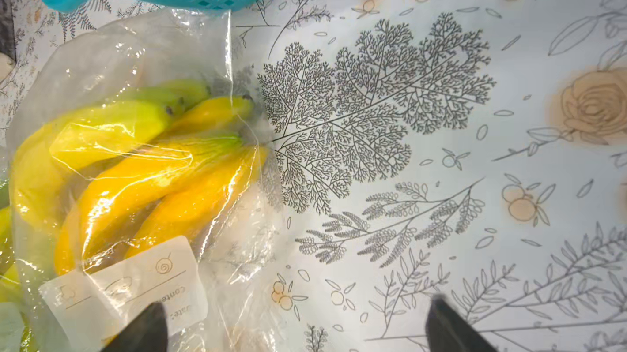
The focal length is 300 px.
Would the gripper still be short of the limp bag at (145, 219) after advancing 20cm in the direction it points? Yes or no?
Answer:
no
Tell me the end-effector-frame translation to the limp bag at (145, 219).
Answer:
left 9.0cm; down 2.8cm; forward 8.0cm
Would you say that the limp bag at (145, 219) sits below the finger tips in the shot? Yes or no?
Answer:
no
